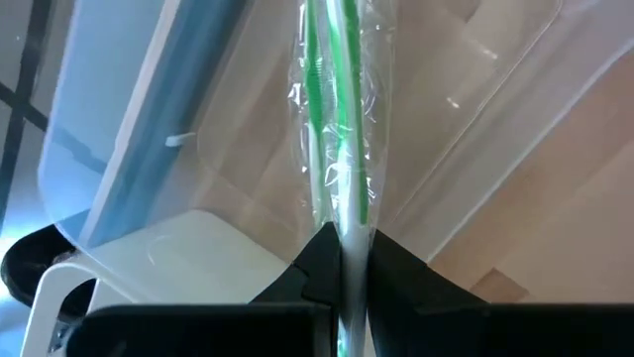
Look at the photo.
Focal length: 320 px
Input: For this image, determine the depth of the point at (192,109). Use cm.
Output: 17.1 cm
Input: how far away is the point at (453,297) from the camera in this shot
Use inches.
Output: 2.4 in
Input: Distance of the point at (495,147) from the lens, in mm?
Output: 151 mm
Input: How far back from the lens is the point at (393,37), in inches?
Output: 5.8 in
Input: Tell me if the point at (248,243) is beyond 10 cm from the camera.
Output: yes
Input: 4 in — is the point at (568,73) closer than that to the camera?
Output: no
